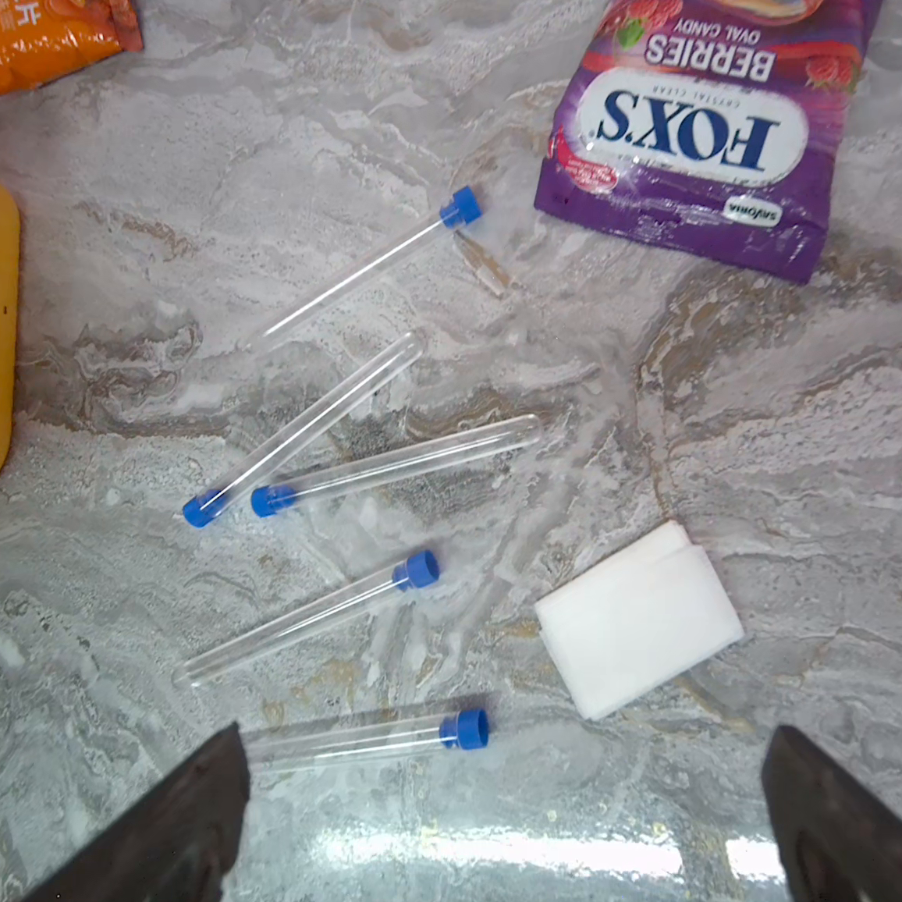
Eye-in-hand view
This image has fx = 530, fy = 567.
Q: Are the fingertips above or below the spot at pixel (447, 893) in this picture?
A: above
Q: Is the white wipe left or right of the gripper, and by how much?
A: right: 6.1 cm
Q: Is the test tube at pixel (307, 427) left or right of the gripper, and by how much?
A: left: 11.0 cm
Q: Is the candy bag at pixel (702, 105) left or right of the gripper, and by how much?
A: right: 8.7 cm
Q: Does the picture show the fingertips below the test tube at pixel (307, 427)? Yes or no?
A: yes
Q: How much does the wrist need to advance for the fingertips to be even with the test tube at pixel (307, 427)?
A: 21.0 cm
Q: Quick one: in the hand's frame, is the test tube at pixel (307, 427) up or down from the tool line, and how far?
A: down: 3.0 cm
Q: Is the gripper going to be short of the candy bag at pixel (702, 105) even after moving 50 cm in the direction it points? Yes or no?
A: no
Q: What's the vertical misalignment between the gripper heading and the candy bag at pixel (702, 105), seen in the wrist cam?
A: up: 11.4 cm
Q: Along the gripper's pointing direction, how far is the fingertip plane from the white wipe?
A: 11.4 cm
